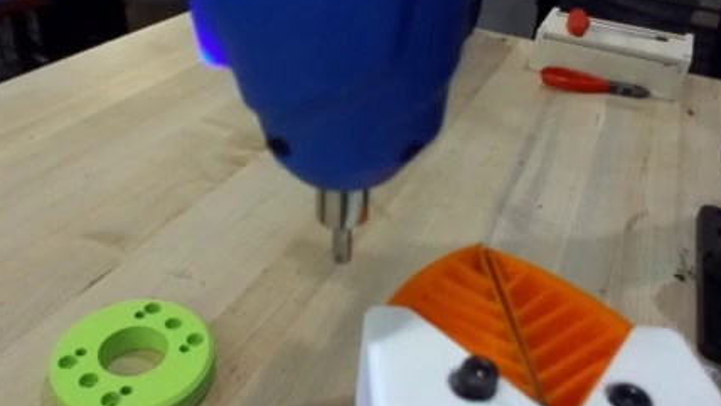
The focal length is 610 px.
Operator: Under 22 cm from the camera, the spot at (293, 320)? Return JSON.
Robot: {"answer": false}
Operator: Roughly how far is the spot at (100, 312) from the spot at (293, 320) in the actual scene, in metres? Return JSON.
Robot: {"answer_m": 0.118}
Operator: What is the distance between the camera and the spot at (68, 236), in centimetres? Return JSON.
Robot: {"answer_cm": 43.9}
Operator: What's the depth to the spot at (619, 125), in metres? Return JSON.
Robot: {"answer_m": 0.685}
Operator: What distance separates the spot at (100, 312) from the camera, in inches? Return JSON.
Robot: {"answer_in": 14.0}
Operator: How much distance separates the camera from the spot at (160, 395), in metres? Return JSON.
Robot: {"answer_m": 0.313}
